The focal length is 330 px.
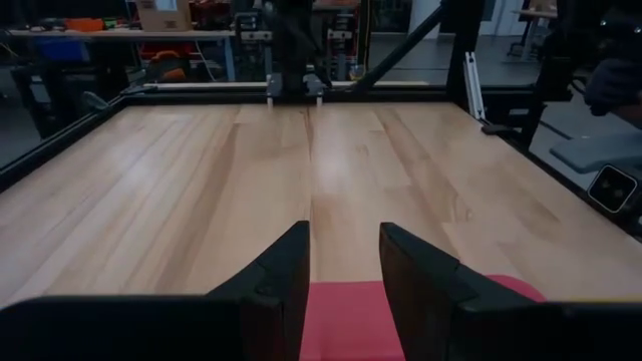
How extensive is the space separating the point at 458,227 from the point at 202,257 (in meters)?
0.268

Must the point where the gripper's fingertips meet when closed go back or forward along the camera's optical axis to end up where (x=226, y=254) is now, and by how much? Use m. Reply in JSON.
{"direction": "forward", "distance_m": 0.205}

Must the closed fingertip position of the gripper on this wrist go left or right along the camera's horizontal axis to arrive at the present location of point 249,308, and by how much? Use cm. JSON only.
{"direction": "left", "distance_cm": 1.8}

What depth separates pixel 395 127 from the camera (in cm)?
59.8

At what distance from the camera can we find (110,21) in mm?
2728

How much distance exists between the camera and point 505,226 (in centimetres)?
35.5

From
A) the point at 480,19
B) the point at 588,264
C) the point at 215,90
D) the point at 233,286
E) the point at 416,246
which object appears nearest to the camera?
the point at 233,286

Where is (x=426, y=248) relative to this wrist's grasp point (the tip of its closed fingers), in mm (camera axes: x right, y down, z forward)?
(17, -2, -24)

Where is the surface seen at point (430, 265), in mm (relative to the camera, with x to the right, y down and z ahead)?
(25, 19, 75)

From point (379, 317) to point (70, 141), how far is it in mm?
560

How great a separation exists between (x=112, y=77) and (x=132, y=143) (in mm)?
2665

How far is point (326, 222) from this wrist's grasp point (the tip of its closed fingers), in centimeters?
24.9

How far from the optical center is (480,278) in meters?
0.070

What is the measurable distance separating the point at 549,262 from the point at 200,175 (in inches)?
16.39

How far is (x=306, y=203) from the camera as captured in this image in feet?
1.279

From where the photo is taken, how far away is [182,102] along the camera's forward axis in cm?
70.7

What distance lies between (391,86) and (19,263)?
2.325ft

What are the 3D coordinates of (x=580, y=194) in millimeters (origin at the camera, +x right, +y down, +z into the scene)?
(322, 13, 402)

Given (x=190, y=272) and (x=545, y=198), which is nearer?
(x=190, y=272)

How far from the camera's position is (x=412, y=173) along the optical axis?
1.487 ft

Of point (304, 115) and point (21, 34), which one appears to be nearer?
point (304, 115)

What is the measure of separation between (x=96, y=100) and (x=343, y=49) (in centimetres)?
49.1

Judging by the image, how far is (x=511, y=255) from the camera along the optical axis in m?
0.315

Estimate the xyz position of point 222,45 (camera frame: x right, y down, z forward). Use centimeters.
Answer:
(-87.7, -119.8, 280.9)

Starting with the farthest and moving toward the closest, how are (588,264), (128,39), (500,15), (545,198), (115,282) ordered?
(500,15), (128,39), (545,198), (588,264), (115,282)

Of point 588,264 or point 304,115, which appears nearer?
point 588,264

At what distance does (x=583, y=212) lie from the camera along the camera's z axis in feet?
1.243
